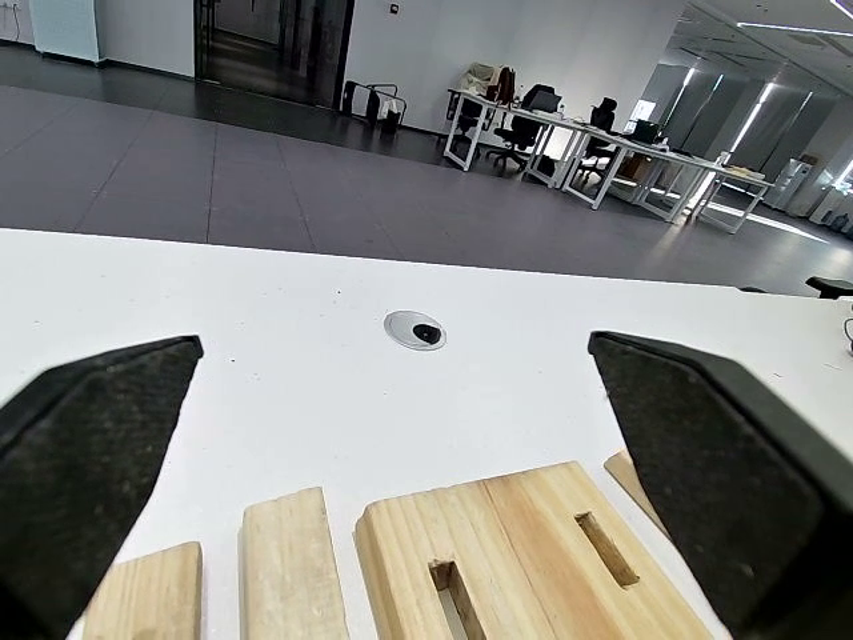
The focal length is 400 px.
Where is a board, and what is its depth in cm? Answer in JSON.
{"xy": [535, 559], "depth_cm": 19.1}
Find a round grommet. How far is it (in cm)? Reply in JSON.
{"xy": [413, 330], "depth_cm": 37.6}
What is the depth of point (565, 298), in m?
0.54
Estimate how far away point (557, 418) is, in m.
0.33
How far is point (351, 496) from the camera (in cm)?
22.3
